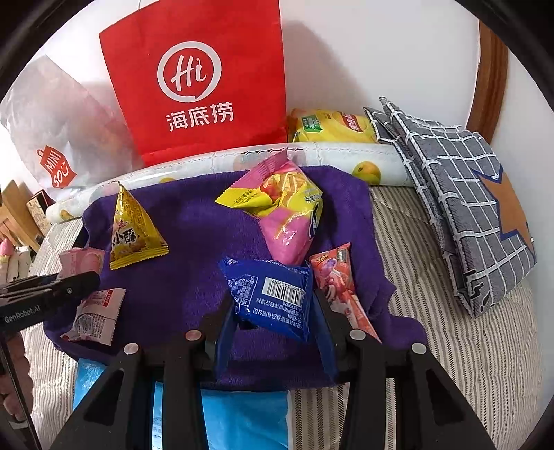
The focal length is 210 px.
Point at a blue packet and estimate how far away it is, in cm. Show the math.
Position in the image: (272, 294)
Edges: (233, 297), (310, 302)
Span in pixels = √((310 − 233)² + (302 − 297)²) = 77 px
True span ≈ 3.9 cm
Depth = focal length × true span ÷ span in pixels = 210 × 3.9 ÷ 77 = 10.6 cm
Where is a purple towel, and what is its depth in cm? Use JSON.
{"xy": [170, 289], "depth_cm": 18.1}
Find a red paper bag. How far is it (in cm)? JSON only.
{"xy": [197, 72], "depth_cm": 17.8}
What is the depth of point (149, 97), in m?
0.195
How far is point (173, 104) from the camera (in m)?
0.209
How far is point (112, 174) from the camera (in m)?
0.259
